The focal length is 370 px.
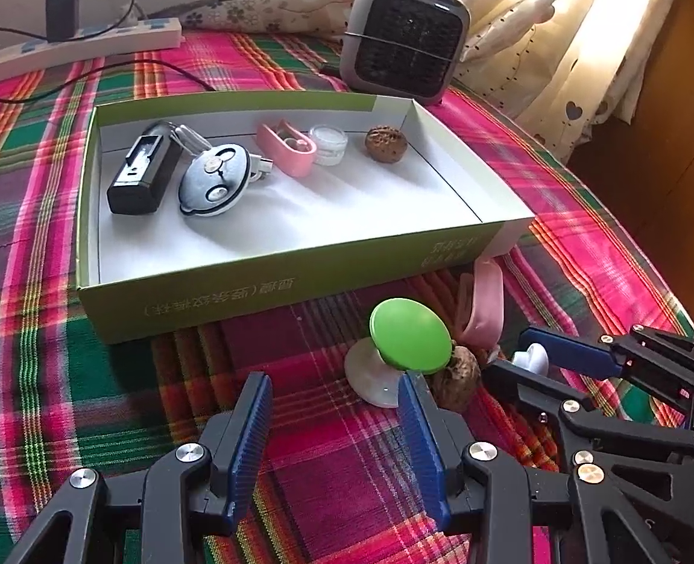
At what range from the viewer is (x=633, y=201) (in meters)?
0.80

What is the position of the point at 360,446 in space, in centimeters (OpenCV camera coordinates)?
(0.5, 6.2, 13.1)

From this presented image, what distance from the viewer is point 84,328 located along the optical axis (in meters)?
0.12

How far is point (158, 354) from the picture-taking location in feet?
0.43

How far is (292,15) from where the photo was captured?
0.42 metres

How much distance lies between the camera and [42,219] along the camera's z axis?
0.15 metres

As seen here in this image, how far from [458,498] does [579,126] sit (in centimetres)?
101.5

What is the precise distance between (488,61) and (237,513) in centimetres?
90.7

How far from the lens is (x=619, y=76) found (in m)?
0.67

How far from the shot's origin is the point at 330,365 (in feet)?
0.49

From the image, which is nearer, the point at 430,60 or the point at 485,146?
the point at 430,60

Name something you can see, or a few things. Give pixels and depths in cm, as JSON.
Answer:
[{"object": "green box", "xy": [273, 292], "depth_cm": 14.6}, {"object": "plaid table", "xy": [32, 359], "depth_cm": 10.8}]

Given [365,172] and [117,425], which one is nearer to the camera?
[117,425]

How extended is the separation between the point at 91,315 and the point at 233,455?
7.5 cm

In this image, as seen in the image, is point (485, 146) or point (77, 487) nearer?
point (77, 487)

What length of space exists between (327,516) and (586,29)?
3.297ft

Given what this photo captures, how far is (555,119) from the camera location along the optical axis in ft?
2.59

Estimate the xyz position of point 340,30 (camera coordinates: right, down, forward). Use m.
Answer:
(-0.007, -0.377, 0.466)
